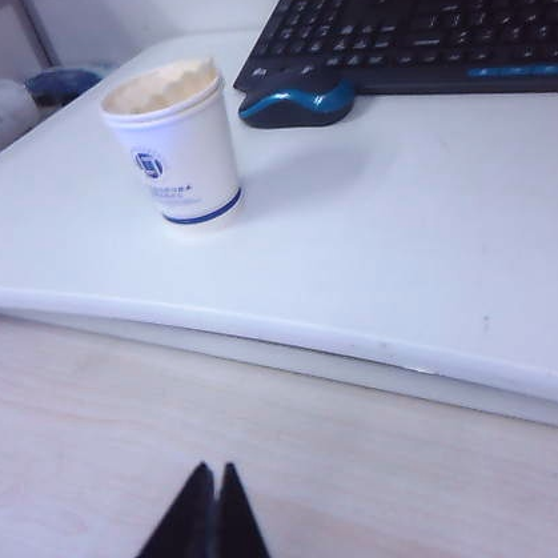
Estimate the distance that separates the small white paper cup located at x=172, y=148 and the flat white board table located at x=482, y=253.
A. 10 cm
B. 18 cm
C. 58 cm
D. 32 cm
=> B.
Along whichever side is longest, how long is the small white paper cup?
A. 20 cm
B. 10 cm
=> B.
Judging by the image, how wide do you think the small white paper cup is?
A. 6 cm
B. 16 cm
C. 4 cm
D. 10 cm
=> A.
